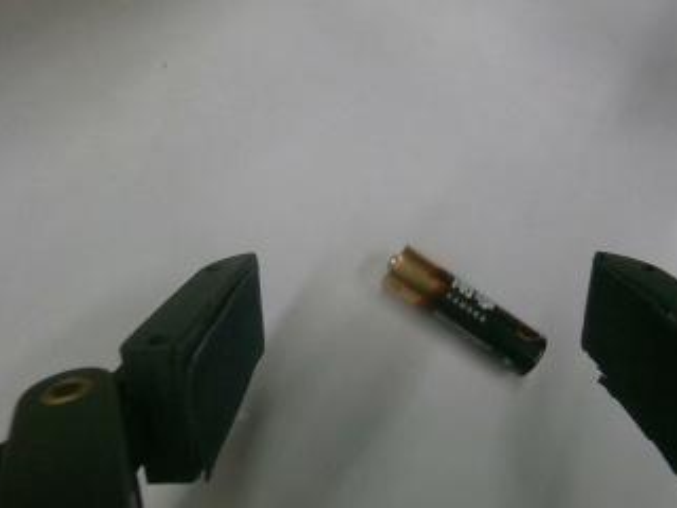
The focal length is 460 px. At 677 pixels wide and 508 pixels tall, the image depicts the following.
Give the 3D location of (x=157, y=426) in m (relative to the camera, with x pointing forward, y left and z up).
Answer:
(0.068, 0.026, -0.025)

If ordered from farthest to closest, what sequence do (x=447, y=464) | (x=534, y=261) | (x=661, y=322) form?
(x=534, y=261) > (x=447, y=464) > (x=661, y=322)

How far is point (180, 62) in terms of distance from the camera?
160mm

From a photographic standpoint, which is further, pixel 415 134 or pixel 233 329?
pixel 415 134

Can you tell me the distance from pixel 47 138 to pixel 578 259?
0.567 ft

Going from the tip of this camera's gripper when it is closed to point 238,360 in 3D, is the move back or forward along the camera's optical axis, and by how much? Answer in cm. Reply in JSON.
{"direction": "back", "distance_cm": 2.6}

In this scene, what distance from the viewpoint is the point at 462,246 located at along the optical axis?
5.82 inches

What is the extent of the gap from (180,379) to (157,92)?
0.12m

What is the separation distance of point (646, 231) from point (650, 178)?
0.087 feet

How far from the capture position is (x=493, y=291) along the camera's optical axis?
143 mm

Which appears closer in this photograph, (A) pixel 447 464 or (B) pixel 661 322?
(B) pixel 661 322

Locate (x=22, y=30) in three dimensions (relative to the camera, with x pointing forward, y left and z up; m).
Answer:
(0.154, 0.101, 0.071)

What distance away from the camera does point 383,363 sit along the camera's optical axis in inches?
5.07

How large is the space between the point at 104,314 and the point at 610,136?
19.2 centimetres

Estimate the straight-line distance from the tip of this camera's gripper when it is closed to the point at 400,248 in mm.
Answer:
34

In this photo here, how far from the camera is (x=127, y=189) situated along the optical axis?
0.14m

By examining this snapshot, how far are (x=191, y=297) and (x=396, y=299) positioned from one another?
0.07 meters

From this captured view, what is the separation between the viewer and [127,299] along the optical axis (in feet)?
0.41

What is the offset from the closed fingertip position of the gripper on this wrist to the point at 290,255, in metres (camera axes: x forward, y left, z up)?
(0.026, 0.034, 0.006)

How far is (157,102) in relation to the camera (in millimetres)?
152

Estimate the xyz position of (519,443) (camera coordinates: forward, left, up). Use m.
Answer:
(0.125, -0.051, -0.053)

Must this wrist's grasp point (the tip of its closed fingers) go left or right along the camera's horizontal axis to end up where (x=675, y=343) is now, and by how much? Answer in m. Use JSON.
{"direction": "right", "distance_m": 0.033}

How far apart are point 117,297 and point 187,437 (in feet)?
0.23

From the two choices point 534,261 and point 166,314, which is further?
point 534,261

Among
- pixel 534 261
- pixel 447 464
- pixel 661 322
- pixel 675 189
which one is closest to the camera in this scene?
pixel 661 322

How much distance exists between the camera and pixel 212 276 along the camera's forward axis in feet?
0.29

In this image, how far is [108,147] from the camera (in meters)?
0.14
